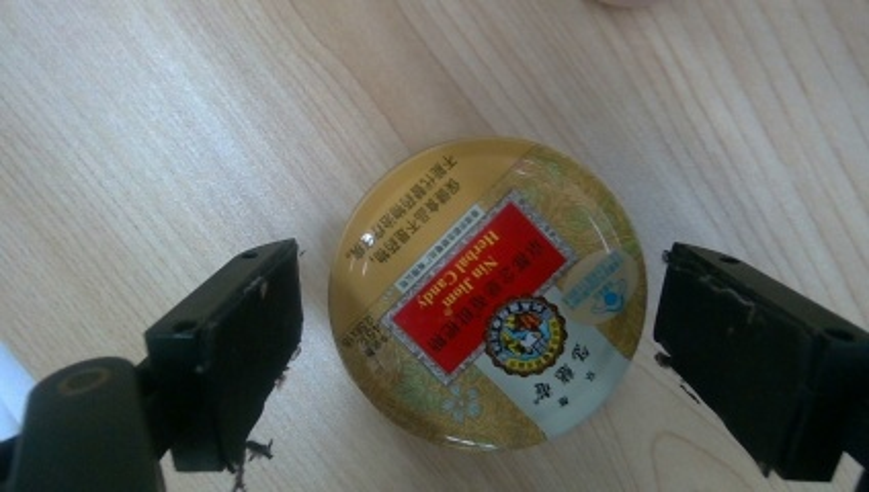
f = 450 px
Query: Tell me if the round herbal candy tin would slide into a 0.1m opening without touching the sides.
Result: Yes
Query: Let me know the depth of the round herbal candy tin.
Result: It's roughly 0.097m from the lens.
